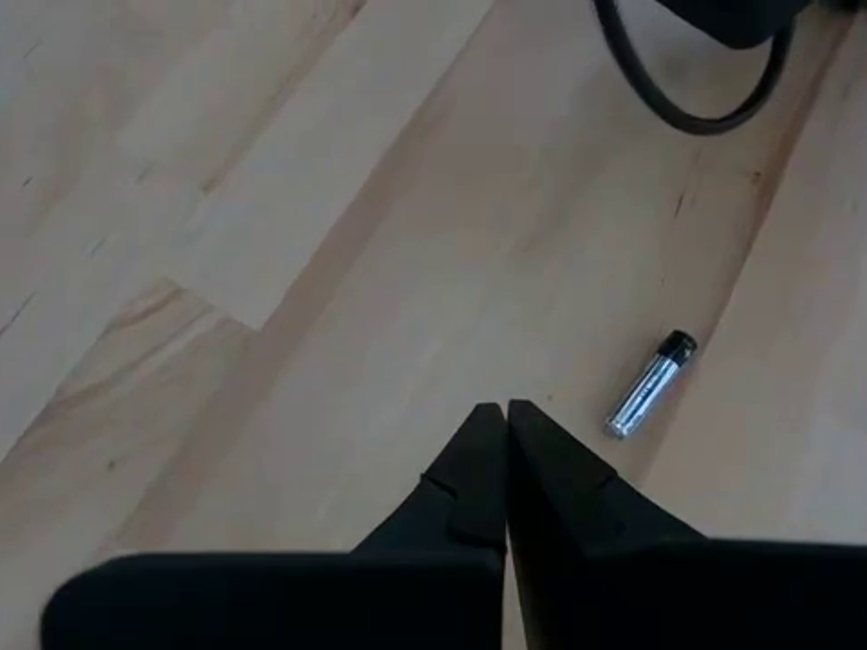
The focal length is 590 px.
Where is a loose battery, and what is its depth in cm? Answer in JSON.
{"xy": [649, 381], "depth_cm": 19.9}
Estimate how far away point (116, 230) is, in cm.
21.4
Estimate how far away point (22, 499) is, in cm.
18.7
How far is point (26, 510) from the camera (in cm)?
18.6
